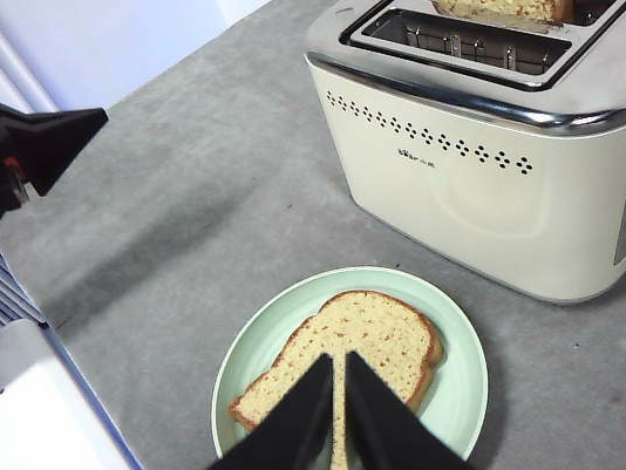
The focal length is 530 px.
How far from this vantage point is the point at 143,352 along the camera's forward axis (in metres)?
0.482

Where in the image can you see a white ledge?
(24, 429)

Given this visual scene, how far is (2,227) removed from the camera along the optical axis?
0.679 metres

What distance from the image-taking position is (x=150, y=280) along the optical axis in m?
0.540

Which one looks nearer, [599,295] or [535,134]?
[535,134]

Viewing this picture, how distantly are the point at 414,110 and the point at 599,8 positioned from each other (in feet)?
0.421

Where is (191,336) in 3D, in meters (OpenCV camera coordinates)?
(-0.108, 0.091, 0.478)

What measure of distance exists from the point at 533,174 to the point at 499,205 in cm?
4.2

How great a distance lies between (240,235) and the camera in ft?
1.799

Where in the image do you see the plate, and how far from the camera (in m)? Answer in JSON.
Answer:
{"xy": [460, 396], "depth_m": 0.363}

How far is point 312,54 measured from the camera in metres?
0.386

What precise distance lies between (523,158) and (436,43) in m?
0.135

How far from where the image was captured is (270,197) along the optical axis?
57.3 centimetres

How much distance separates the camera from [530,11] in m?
0.341

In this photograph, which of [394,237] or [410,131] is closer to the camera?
[410,131]

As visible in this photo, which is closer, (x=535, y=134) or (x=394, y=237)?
(x=535, y=134)

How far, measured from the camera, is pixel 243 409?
0.388 meters

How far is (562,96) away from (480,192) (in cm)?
8.4

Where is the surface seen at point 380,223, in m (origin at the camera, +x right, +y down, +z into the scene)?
(0.065, -0.011, 0.503)
